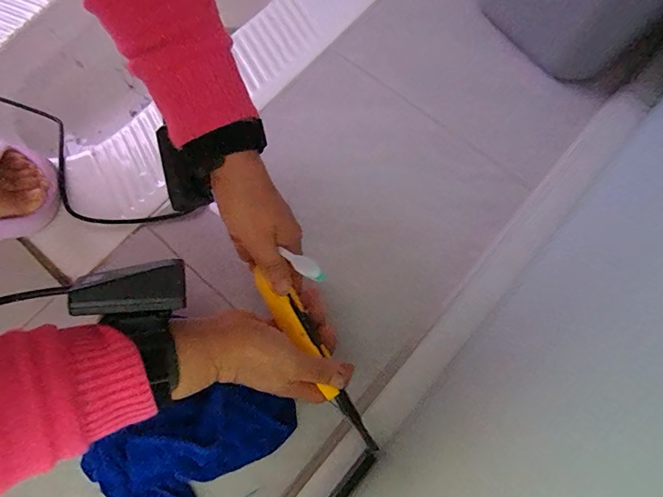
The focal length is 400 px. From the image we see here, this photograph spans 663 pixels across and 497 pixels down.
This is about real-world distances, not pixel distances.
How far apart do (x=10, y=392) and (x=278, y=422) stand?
0.202m

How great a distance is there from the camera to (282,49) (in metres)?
0.494

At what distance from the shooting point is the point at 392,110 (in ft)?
1.508

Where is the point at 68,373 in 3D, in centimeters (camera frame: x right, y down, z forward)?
(-15.1, 7.2, 23.0)

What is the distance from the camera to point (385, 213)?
1.401ft

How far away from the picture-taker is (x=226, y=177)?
0.308 m

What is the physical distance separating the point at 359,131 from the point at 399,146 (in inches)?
1.89

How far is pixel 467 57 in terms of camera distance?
1.587ft

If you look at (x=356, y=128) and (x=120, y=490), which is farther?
(x=356, y=128)

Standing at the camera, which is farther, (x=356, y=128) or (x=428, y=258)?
(x=356, y=128)

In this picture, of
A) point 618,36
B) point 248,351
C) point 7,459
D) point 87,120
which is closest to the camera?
point 7,459

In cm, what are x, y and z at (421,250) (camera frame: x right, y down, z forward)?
(9.2, 0.2, 41.4)

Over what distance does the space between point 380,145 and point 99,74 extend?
44.7 cm

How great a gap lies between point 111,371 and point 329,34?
43.2cm

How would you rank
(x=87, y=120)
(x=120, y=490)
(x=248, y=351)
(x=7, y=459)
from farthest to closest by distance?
(x=87, y=120) → (x=120, y=490) → (x=248, y=351) → (x=7, y=459)

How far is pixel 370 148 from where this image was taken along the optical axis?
1.472 feet

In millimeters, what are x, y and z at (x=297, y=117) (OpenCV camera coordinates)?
(-38, -149, 453)

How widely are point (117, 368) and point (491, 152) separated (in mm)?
399

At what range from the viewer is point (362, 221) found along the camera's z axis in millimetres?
426

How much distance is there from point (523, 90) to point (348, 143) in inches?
8.30

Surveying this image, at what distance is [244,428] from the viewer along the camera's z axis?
0.335m

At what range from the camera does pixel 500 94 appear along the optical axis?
46.2cm

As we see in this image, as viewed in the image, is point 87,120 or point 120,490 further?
point 87,120
